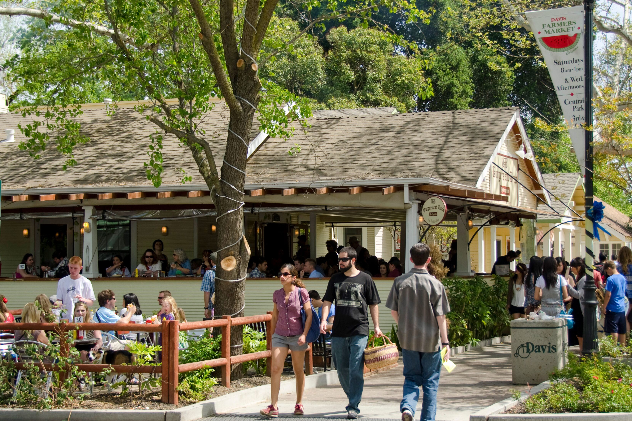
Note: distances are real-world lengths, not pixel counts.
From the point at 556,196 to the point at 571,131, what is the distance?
973cm

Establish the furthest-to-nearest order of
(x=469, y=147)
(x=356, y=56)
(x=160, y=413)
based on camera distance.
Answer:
(x=356, y=56) > (x=469, y=147) > (x=160, y=413)

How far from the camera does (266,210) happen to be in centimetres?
1656

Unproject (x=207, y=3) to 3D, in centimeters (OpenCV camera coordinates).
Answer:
(-185, -355, 1413)

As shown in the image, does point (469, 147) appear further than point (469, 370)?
Yes

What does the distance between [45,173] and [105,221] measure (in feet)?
9.48

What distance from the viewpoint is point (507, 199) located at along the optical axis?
16869mm

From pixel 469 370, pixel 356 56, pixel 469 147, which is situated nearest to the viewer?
pixel 469 370

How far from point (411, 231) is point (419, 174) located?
3.42 feet

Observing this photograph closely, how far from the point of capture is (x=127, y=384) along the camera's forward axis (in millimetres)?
10114

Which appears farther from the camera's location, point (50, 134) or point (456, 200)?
point (50, 134)

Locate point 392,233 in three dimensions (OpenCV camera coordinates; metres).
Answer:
(3.12, 0.93, 33.12)

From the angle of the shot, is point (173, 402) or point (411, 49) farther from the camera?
point (411, 49)

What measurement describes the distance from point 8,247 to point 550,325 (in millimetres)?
15931

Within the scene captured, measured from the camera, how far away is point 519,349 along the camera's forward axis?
10.7 m

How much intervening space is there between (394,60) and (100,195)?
72.2ft

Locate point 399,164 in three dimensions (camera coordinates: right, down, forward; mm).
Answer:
(1591, -869, 15540)

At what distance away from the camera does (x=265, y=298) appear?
16.3m

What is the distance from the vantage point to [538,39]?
38.0 feet

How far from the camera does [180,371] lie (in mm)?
9716

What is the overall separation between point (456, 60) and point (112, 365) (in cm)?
3255

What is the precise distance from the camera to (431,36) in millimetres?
50232

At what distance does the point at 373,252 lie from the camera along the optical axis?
32.1 meters
